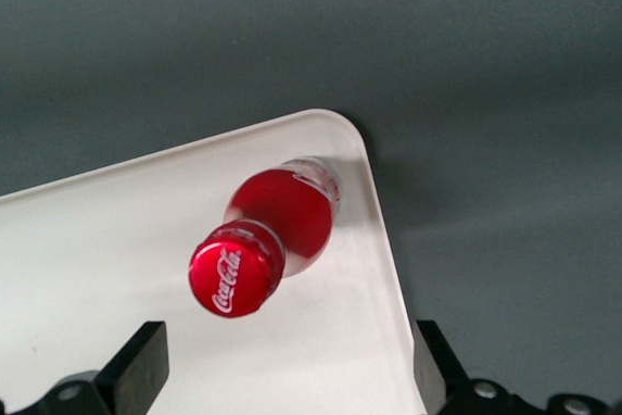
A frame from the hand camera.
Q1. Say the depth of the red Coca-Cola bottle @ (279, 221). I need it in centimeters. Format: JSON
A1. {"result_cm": 17.5}

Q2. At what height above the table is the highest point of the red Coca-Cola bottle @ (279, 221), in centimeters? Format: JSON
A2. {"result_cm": 17.3}

